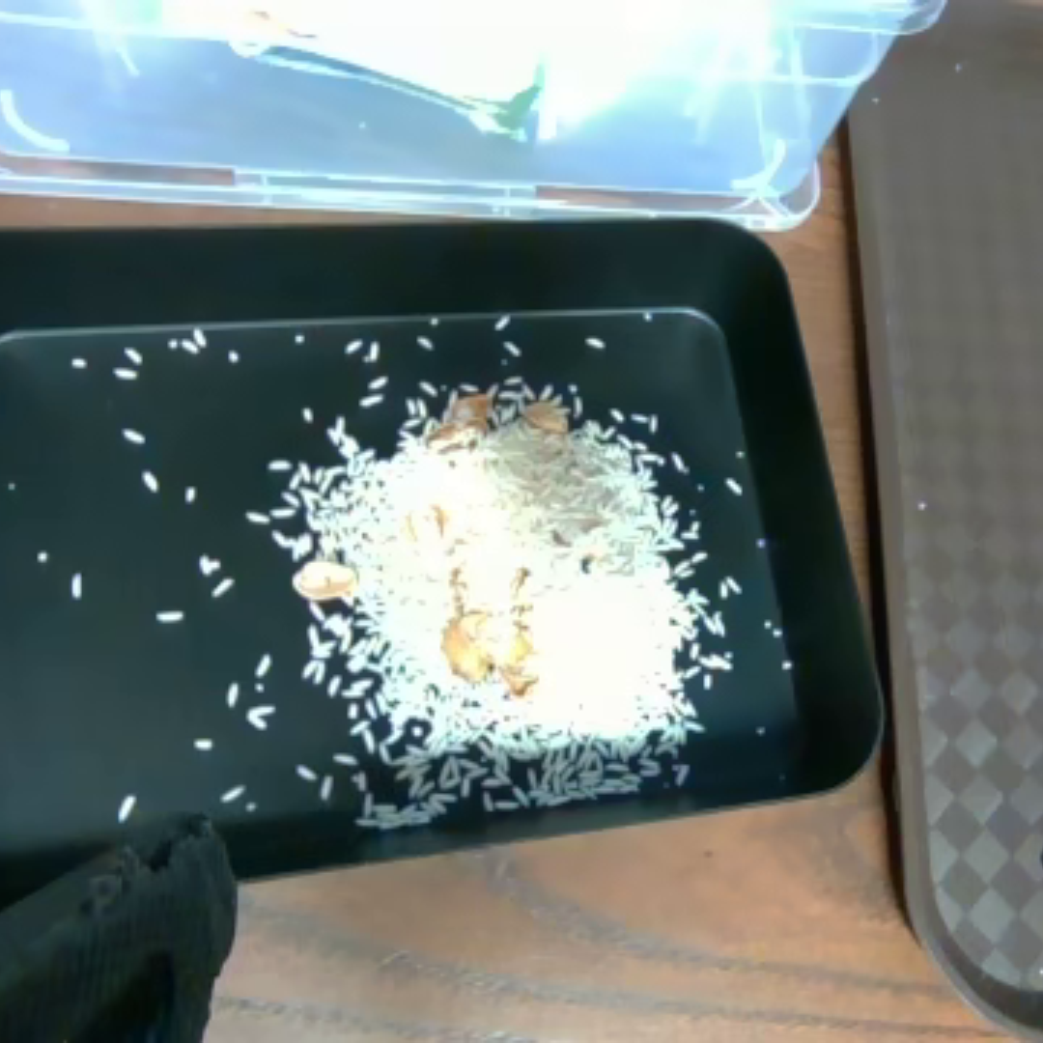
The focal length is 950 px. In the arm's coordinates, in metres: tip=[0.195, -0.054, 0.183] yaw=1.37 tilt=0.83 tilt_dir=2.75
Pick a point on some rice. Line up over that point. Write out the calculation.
Rice: at (511, 592)
Going straight down, the gripper lands at: (493, 863)
Offset right in the picture: about 0.001 m
Offset up in the picture: about 0.080 m
Picture right, in the arm's axes = (cos(yaw), sin(yaw)) = (cos(1.37), sin(1.37)) = (0.199, 0.980)
Picture up, in the arm's axes = (-sin(yaw), cos(yaw)) = (-0.980, 0.199)
Move = offset right * picture right + offset up * picture up = 0.001 * (0.199, 0.980) + 0.080 * (-0.980, 0.199) = (-0.078, 0.017) m
Target = tip + move = (0.195, -0.054) + (-0.078, 0.017) = (0.117, -0.037) m
Distance to move = sqrt((-0.078)^2 + 0.017^2) = 0.080 m
Lined up before moving (within 0.02 m)? 0.080 >= 0.02, so no
